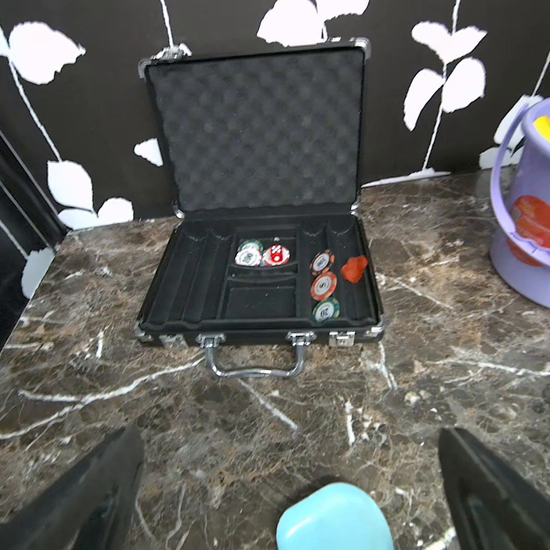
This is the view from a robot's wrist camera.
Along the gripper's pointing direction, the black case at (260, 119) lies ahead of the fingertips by 41 cm.
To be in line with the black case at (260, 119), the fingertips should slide 4 cm left.
